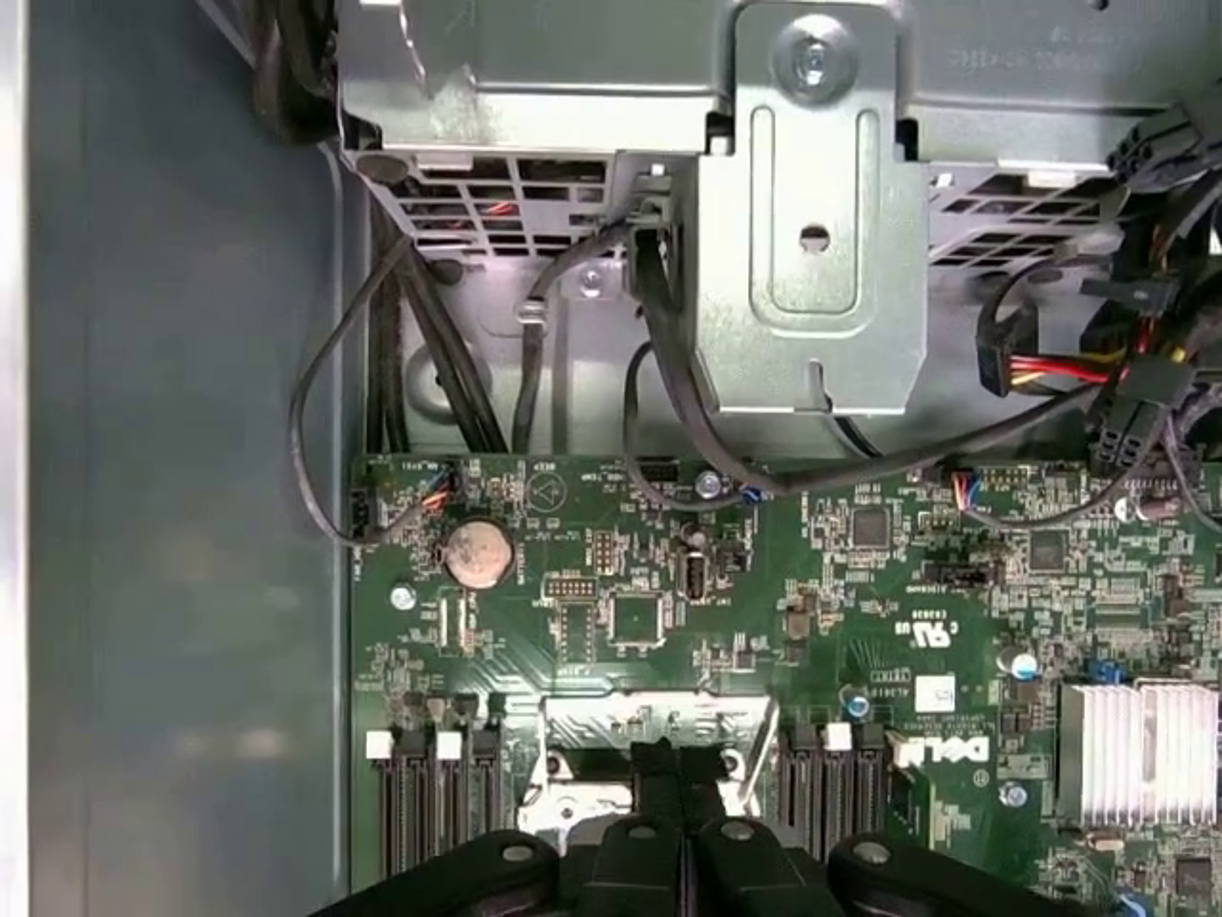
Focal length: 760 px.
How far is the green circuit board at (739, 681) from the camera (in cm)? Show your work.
Physical size ≈ 22.5 cm
Edges: (352, 669), (1056, 692)
Size in the image = √((1056 − 352)² + (692 − 669)²) = 704 px
Distance from the camera = focal length × physical size ÷ size in the image = 760 × 22.5 ÷ 704 = 24.3 cm
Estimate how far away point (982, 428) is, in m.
0.230
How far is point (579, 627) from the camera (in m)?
0.236
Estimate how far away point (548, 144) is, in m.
0.155
